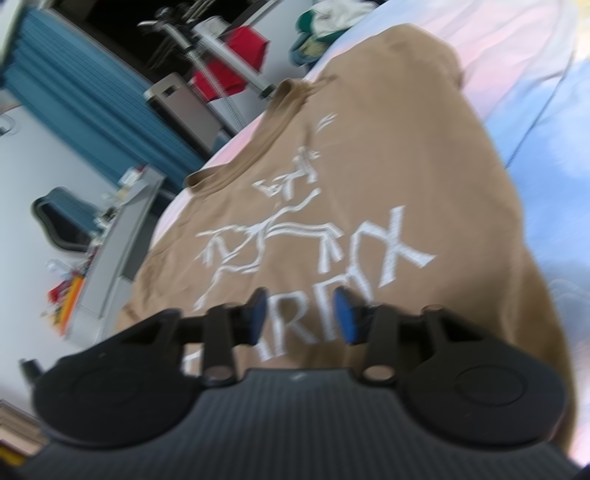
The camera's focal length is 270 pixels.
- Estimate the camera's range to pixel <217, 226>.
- ~0.349 meters
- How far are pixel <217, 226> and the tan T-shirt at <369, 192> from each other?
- ~0.231 meters
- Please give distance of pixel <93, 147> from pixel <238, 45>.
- ~1.331 meters
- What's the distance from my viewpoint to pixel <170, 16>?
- ~0.639 meters
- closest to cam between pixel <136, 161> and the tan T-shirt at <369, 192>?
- the tan T-shirt at <369, 192>
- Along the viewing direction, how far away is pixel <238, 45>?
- ~1.000 meters
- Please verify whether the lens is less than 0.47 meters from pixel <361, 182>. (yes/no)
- yes
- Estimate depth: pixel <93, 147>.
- ~1.486 meters
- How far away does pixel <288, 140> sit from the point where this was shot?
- ~0.337 meters
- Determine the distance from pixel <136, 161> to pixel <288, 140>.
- ~1.770 meters
